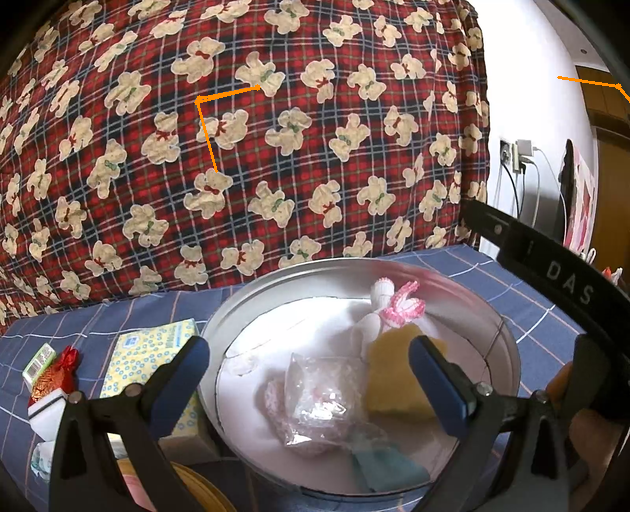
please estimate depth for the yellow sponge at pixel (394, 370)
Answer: 14.3 centimetres.
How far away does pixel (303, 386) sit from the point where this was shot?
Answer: 13.9 centimetres.
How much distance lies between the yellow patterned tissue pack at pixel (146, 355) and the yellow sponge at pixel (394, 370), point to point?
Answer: 19.7 centimetres.
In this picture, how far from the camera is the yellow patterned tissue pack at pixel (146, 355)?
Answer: 16.3 centimetres.
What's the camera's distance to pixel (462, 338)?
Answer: 22.9 centimetres.
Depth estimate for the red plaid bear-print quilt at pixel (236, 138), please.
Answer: 29.3 centimetres.
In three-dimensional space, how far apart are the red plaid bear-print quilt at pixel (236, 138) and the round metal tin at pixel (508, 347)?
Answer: 39.7 centimetres.
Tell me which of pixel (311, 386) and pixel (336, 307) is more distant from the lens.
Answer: Pixel (336, 307).
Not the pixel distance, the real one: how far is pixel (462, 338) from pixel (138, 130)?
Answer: 49.3 centimetres.
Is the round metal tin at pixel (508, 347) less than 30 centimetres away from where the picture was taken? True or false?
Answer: True.
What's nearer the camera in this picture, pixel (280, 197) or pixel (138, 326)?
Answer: Pixel (138, 326).
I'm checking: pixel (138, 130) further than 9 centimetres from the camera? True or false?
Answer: True.
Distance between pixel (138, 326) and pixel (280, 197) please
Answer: 29.3 centimetres.
